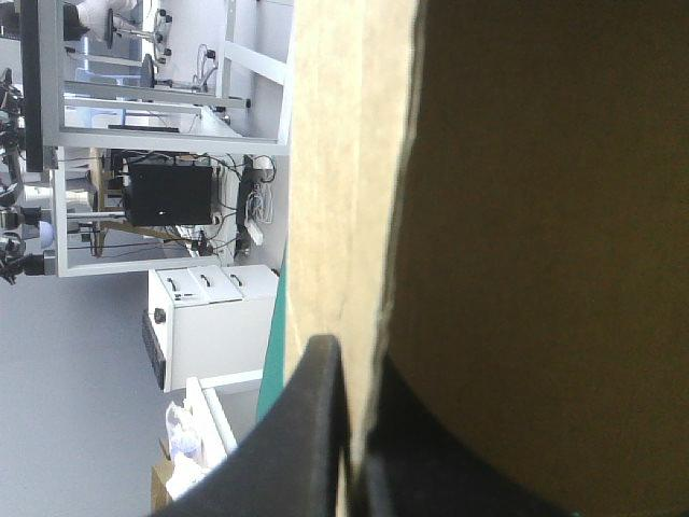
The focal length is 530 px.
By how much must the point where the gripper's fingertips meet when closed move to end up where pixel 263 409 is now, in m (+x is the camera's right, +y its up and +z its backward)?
(-0.100, -0.196, -0.563)

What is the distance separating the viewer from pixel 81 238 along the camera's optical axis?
3.19 meters

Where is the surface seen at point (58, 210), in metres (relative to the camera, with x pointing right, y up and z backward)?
(-1.345, 0.102, -2.568)

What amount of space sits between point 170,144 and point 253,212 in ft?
3.67

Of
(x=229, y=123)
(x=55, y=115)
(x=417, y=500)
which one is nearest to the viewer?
(x=417, y=500)

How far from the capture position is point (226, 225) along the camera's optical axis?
3.10 meters

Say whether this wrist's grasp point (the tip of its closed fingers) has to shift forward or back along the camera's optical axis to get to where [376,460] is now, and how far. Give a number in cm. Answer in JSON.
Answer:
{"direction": "back", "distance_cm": 5.0}

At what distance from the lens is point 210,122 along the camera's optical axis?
2.98 meters

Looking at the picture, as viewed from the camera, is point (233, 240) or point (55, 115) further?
point (233, 240)

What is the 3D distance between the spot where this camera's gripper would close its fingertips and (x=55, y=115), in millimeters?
1837

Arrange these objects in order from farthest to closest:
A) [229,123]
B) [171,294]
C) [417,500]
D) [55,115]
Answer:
[229,123], [171,294], [55,115], [417,500]

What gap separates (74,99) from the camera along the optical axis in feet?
10.20

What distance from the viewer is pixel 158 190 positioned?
2.81 metres

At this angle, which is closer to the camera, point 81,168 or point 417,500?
point 417,500

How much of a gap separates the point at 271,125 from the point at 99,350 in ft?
6.04

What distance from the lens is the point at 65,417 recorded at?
2.81 meters

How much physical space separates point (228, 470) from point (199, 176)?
2.94 metres

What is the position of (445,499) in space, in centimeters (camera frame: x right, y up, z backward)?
(1.2, -3.0, -6.0)

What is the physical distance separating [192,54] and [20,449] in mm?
2470

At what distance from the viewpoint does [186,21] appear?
3.60 meters

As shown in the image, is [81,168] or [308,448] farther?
[81,168]

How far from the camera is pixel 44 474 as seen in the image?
249.7 cm

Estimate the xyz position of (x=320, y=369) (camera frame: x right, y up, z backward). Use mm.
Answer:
(-4, -25, -97)

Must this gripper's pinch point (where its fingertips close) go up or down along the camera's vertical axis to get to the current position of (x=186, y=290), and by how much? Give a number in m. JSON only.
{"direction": "down", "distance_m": 0.228}

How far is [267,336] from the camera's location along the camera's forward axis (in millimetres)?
2485

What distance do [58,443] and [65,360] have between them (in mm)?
625

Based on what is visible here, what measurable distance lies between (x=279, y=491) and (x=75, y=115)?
12.508 feet
